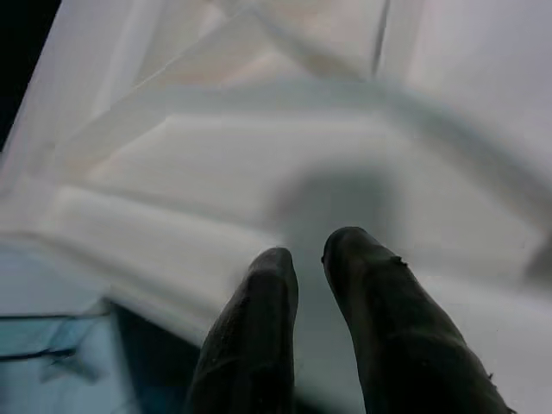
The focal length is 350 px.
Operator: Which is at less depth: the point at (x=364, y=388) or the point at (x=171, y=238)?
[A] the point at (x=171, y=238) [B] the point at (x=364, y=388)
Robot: B
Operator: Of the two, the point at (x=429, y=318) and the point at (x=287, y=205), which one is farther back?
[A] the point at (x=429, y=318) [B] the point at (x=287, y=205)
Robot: B
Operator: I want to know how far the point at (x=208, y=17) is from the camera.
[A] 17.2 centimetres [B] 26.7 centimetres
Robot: A
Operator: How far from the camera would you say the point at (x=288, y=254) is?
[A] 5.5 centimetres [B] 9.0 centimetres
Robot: B
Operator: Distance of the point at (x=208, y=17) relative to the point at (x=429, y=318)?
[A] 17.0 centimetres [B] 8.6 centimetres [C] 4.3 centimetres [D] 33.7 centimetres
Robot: A
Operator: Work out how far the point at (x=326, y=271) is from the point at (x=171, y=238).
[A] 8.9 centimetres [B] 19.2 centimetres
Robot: A
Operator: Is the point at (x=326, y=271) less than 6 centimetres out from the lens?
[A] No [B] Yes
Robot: A
